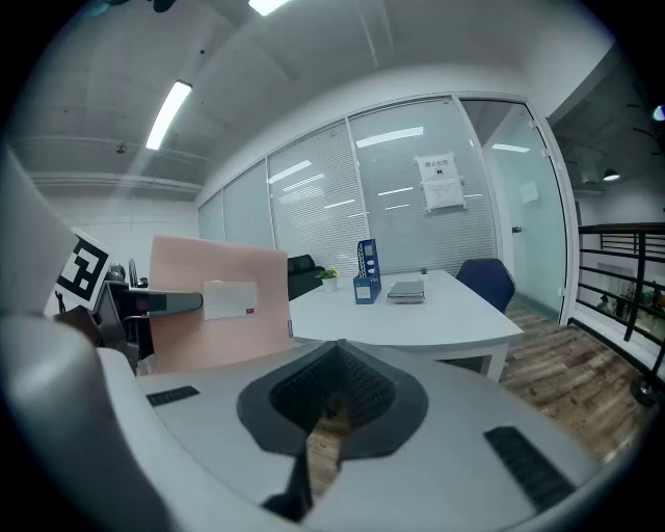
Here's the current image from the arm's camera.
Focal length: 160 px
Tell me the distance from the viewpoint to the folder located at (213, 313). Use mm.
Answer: Roughly 188 mm.
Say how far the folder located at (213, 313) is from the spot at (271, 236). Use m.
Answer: Roughly 1.717 m in a straight line.
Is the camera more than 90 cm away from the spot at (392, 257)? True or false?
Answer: True.
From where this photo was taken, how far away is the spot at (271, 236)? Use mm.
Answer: The depth is 1755 mm.
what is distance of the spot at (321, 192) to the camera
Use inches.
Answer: Its depth is about 57.4 in.
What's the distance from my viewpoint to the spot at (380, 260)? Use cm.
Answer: Around 132.0 cm.
